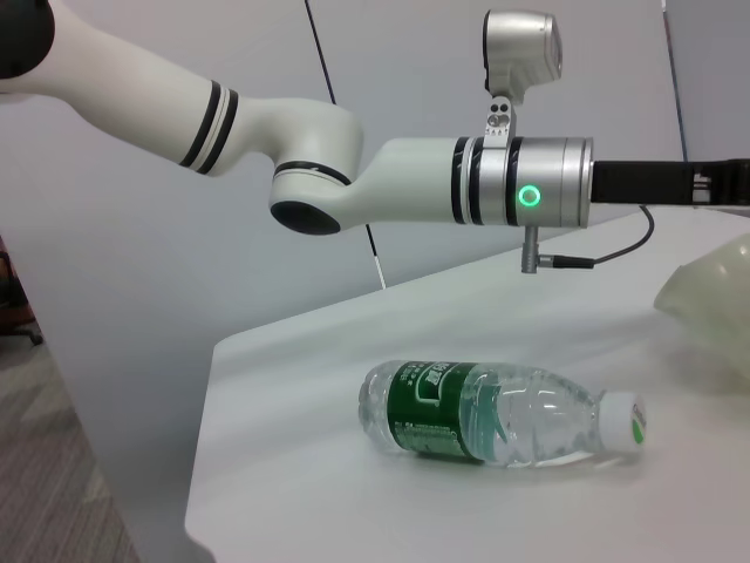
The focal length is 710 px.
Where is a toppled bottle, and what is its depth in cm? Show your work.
Location: (498, 413)
Edges: (359, 408), (645, 423)
Span in the image = √((645 − 359)² + (423 − 408)²) = 286 px
Physical span ≈ 18.0 cm
Depth = focal length × physical span ÷ span in the image = 710 × 18.0 ÷ 286 = 44.7 cm
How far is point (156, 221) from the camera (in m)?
0.813
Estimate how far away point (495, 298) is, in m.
0.727
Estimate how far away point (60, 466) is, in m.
2.462
